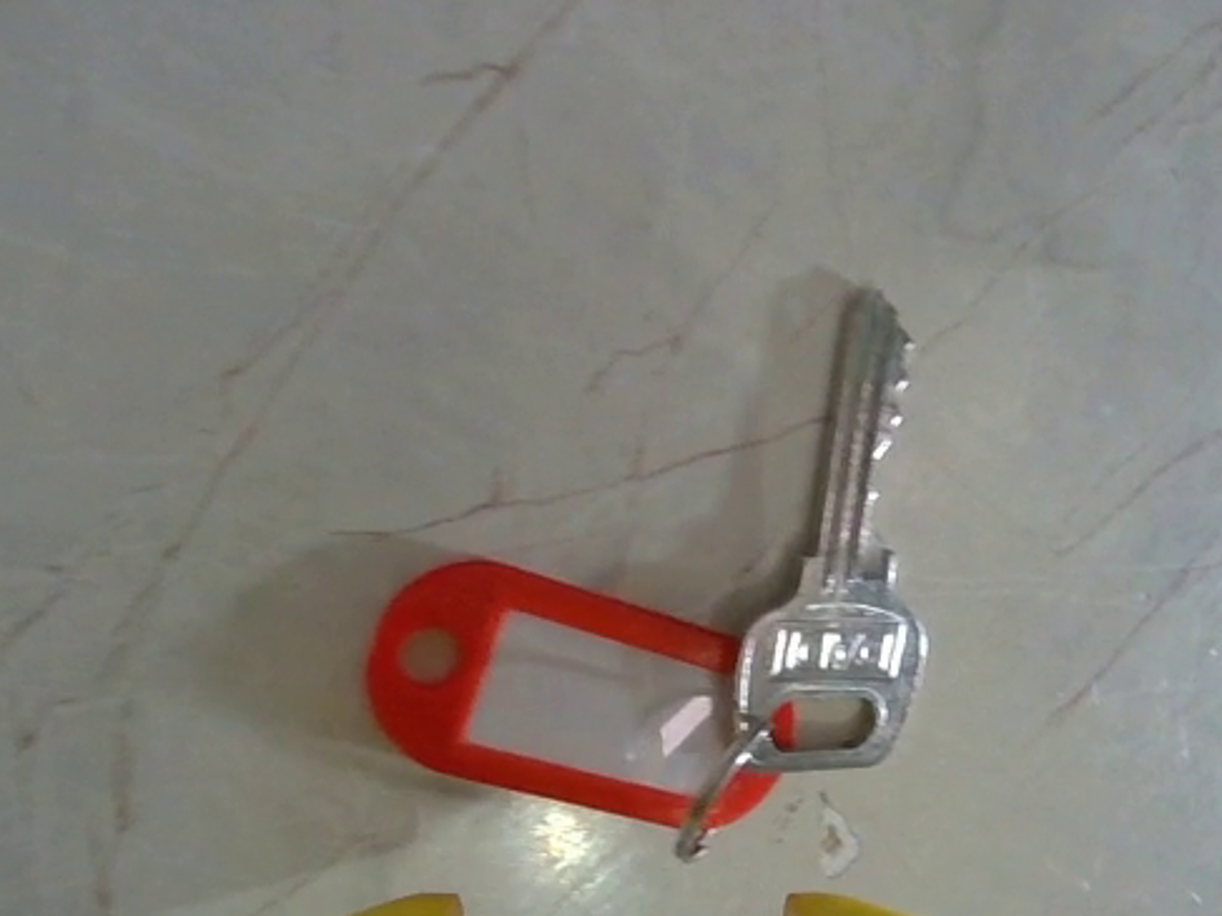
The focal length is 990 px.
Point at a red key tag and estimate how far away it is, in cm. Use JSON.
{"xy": [616, 686], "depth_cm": 10.7}
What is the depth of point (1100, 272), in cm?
11.0
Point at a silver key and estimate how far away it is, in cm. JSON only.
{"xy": [844, 641], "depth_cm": 11.3}
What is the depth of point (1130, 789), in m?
0.132
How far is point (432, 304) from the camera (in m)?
0.092
